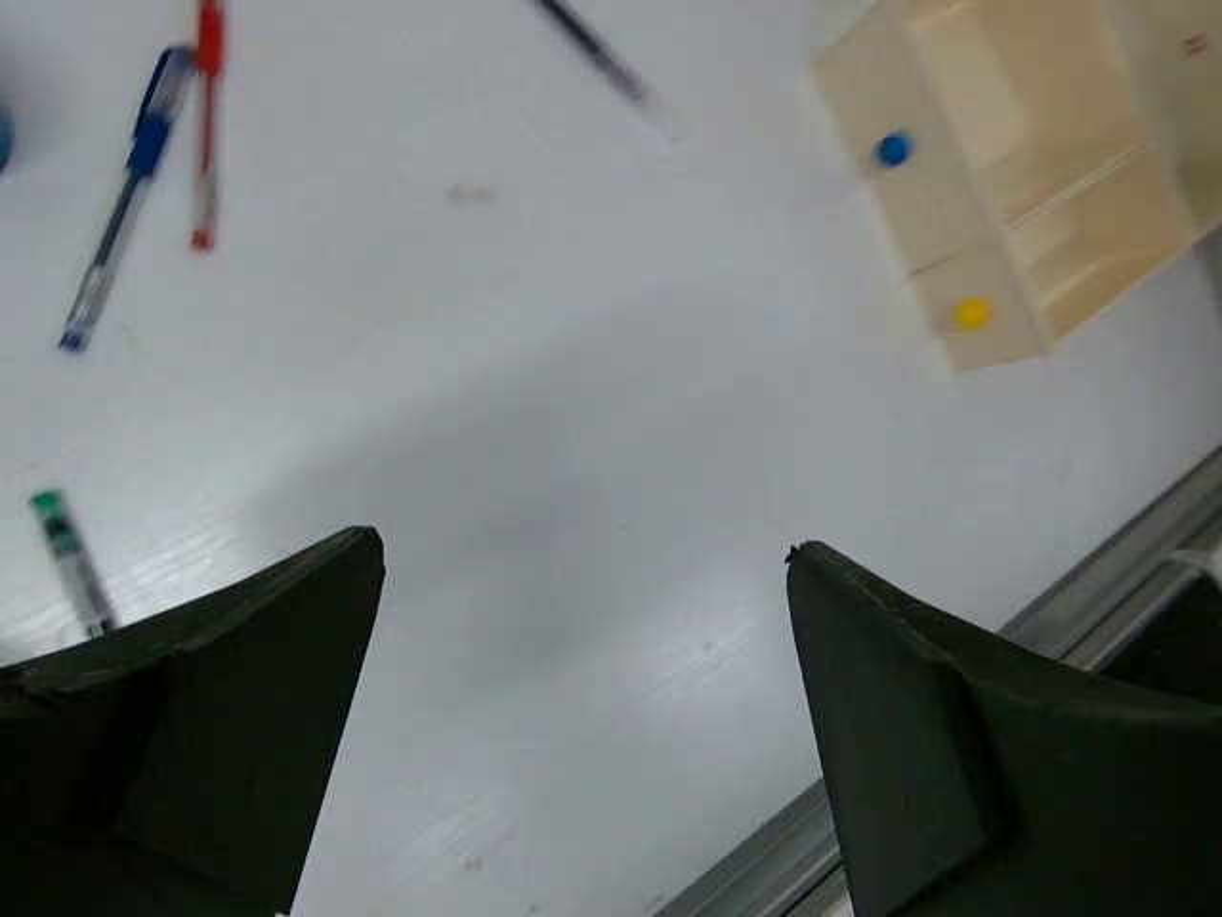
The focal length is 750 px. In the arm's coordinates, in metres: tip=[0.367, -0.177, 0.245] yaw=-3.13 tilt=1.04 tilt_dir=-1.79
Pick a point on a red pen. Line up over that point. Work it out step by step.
Red pen: pixel (210, 46)
Where the gripper would land: (423, 546)
Gap right in the picture ≈ -0.107 m
Gap up in the picture ≈ 0.229 m
Picture right, in the arm's axes = (cos(yaw), sin(yaw)) = (cos(-3.13), sin(-3.13)) = (-1.000, -0.012)
Picture up, in the arm's axes = (-sin(yaw), cos(yaw)) = (0.012, -1.000)
Move = gap right × picture right + gap up × picture up = -0.107 × (-1.000, -0.012) + 0.229 × (0.012, -1.000) = (0.110, -0.228) m
Target = tip + move = (0.367, -0.177) + (0.110, -0.228) = (0.477, -0.405) m
Distance to move = √(0.110² + (-0.228)²) = 0.253 m
Lined up before the move (within 0.02 m)? 0.253 ≥ 0.02, so no
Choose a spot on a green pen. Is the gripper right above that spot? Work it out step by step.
Green pen: pixel (73, 564)
Where the gripper would land: (423, 546)
Gap right in the picture ≈ -0.144 m
Gap up in the picture ≈ -0.010 m
Picture right, in the arm's axes = (cos(yaw), sin(yaw)) = (cos(-3.13), sin(-3.13)) = (-1.000, -0.012)
Picture up, in the arm's axes = (-sin(yaw), cos(yaw)) = (0.012, -1.000)
Move = gap right × picture right + gap up × picture up = -0.144 × (-1.000, -0.012) + (-0.010) × (0.012, -1.000) = (0.144, 0.012) m
Target = tip + move = (0.367, -0.177) + (0.144, 0.012) = (0.511, -0.165) m
Distance to move = √(0.144² + 0.012²) = 0.144 m
Lined up (within 0.02 m)? 0.144 ≥ 0.02, so no
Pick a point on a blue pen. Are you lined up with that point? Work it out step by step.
Blue pen: pixel (176, 65)
Where the gripper would land: (423, 546)
Gap right in the picture ≈ -0.120 m
Gap up in the picture ≈ 0.216 m
Picture right, in the arm's axes = (cos(yaw), sin(yaw)) = (cos(-3.13), sin(-3.13)) = (-1.000, -0.012)
Picture up, in the arm's axes = (-sin(yaw), cos(yaw)) = (0.012, -1.000)
Move = gap right × picture right + gap up × picture up = -0.120 × (-1.000, -0.012) + 0.216 × (0.012, -1.000) = (0.123, -0.215) m
Target = tip + move = (0.367, -0.177) + (0.123, -0.215) = (0.490, -0.392) m
Distance to move = √(0.123² + (-0.215)²) = 0.248 m
Lined up (within 0.02 m)? 0.248 ≥ 0.02, so no
